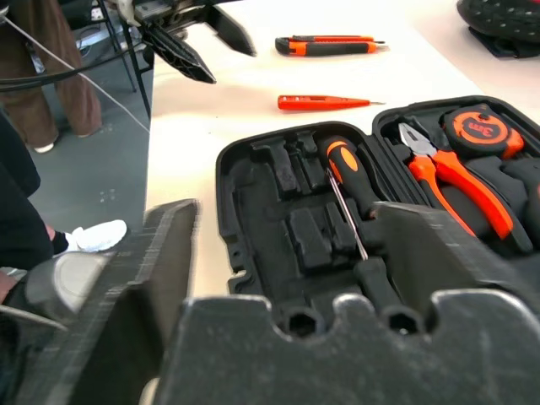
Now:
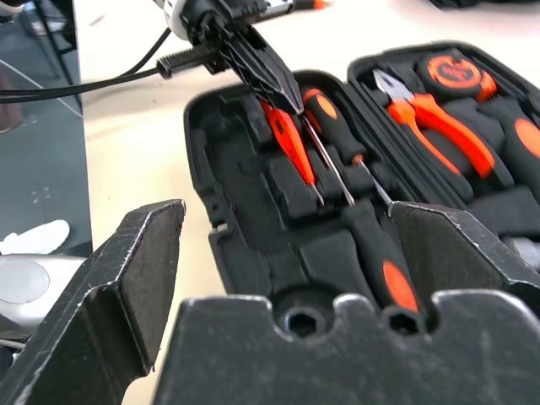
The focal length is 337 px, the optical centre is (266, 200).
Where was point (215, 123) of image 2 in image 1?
[245, 170]
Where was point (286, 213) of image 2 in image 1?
[302, 262]
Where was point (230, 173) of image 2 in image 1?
[255, 218]
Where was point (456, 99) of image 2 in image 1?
[479, 157]
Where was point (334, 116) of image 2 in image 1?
[355, 169]
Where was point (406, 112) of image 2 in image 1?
[426, 168]
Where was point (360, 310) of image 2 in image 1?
on the gripper
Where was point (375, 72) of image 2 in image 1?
[401, 125]
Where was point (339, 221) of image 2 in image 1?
[352, 274]
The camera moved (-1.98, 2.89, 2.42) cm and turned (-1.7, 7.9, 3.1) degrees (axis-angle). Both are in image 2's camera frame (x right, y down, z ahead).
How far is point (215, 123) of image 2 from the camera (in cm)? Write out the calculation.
In image 1: (245, 170)
Lens distortion: small
Without the rotation = (245, 170) rotated by (1.7, -7.9, -3.1) degrees = (196, 162)
Parallax in y = 162 − 123 = 39 px
Pixels from centre = 162 − 200 = -38 px
Depth = (focal length × move down − pixels from centre × move ahead) ÷ parallax = (337 × 2.89 − (-38) × 2.42) ÷ 39 = (973.93 − (-91.96)) ÷ 39 = 1065.89 ÷ 39 = 27.3 cm
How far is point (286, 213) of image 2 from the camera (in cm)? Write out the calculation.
In image 1: (302, 262)
Lens distortion: small
Without the rotation = (302, 262) rotated by (1.7, -7.9, -3.1) degrees = (258, 251)
Parallax in y = 251 − 213 = 38 px
Pixels from centre = 251 − 200 = 51 px
Depth = (focal length × move down − pixels from centre × move ahead) ÷ parallax = (337 × 2.89 − 51 × 2.42) ÷ 38 = (973.93 − 123.42) ÷ 38 = 850.51 ÷ 38 = 22.4 cm
